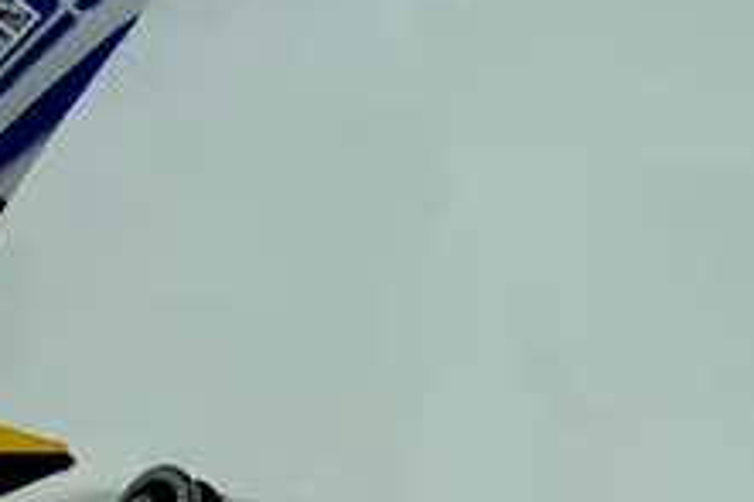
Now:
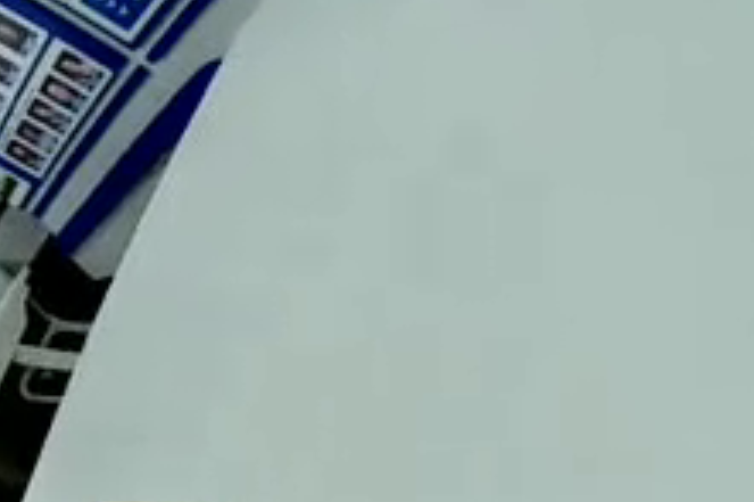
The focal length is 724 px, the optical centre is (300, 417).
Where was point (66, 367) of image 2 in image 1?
out of view
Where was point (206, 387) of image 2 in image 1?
[60, 321]
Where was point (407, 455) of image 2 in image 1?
[217, 390]
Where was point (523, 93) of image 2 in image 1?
[389, 74]
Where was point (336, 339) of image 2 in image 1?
[177, 283]
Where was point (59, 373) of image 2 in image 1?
out of view
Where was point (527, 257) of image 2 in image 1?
[353, 220]
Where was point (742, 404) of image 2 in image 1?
[512, 362]
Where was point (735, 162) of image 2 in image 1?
[556, 149]
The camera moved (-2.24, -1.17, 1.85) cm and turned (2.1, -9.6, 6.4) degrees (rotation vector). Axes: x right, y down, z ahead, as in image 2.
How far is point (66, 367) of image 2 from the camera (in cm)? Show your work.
In image 1: out of view, so can't triangulate
Estimated depth: about 211.9 cm
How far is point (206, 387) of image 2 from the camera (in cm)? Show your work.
In image 1: (60, 321)
Lens distortion: too large to triangulate
Estimated depth: about 40.1 cm
